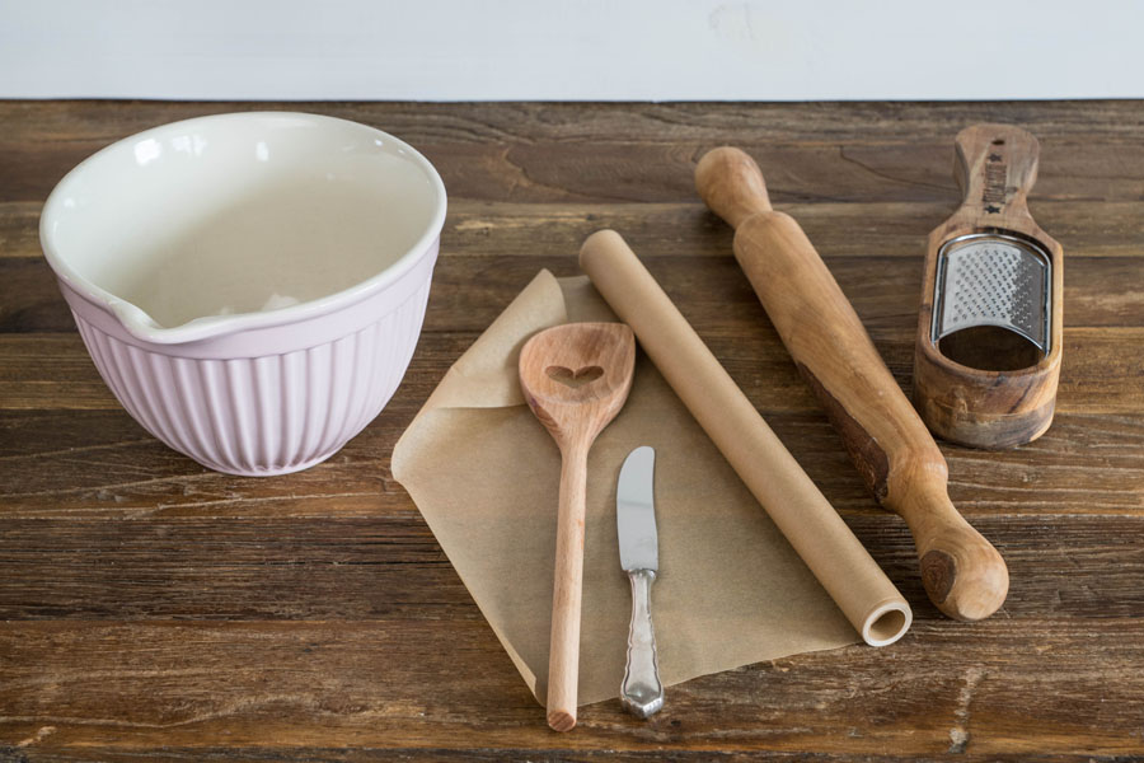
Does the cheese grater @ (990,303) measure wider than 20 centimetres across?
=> no
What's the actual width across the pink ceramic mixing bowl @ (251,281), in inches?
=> About 9 inches, judging by the image.
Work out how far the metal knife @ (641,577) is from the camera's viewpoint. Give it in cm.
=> The metal knife @ (641,577) sits about 97 centimetres away.
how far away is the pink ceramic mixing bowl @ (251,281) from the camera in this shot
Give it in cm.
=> About 111 centimetres from the camera.
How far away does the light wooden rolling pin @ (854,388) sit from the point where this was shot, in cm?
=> Depth: 105 centimetres.
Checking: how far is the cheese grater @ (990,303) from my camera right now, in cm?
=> I'd say 108 centimetres.
